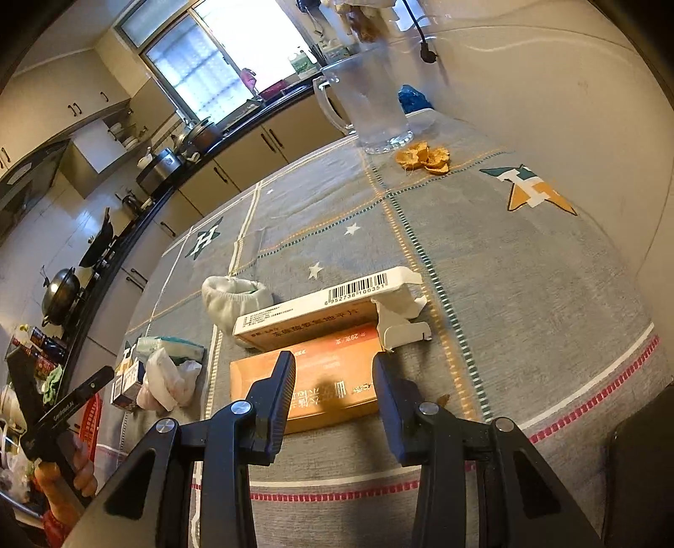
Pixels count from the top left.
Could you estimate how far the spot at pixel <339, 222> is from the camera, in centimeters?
It's about 26.3 cm away.
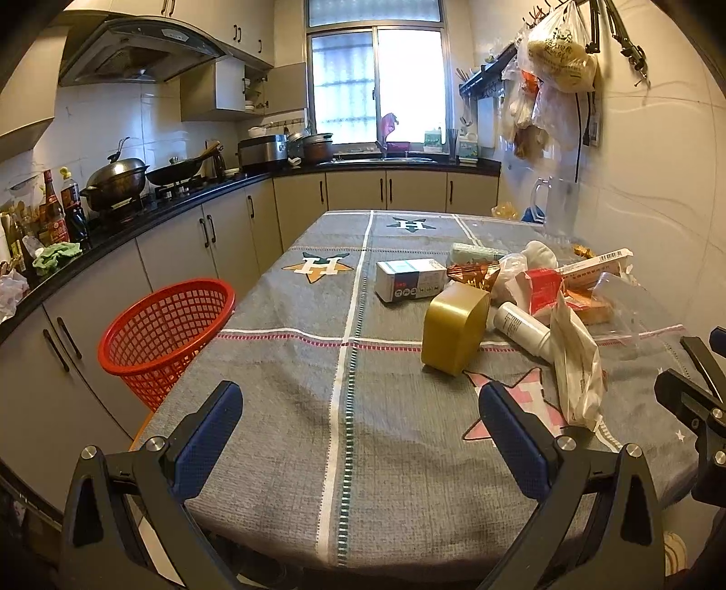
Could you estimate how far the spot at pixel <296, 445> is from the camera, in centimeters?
It's about 16.2 cm away.
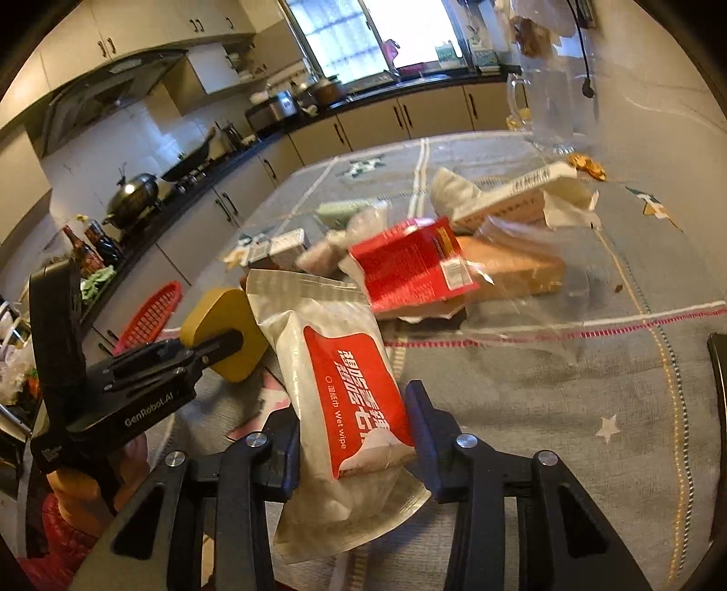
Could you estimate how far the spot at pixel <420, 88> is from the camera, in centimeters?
It's about 108.7 cm away.
